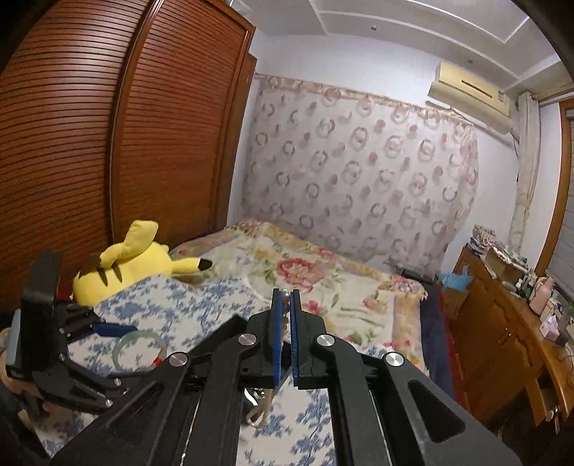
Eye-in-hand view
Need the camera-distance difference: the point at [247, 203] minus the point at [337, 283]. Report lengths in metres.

1.23

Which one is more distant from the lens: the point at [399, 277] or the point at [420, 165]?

point at [420, 165]

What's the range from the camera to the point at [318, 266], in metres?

1.28

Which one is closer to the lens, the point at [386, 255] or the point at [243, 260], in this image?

point at [243, 260]

